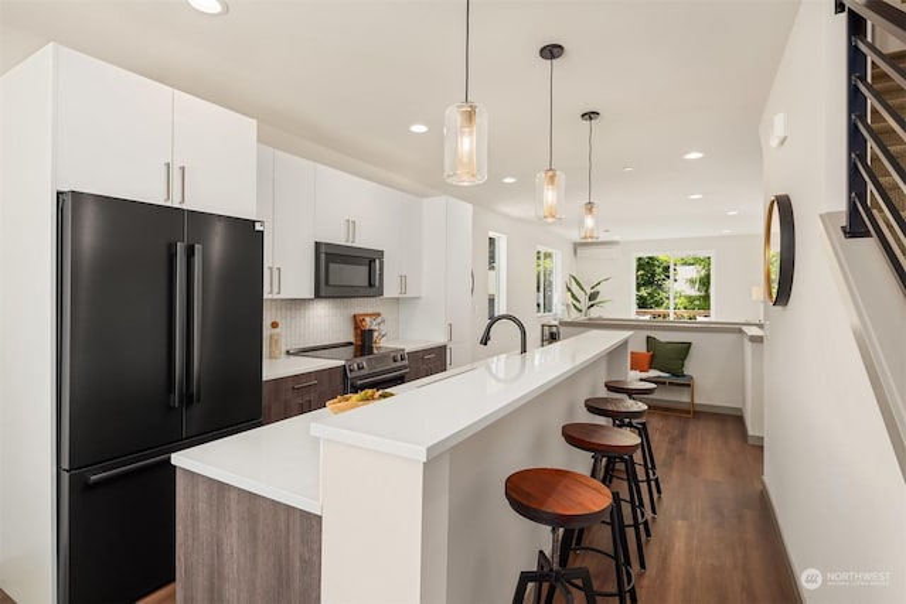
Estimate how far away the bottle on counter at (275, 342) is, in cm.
347.3
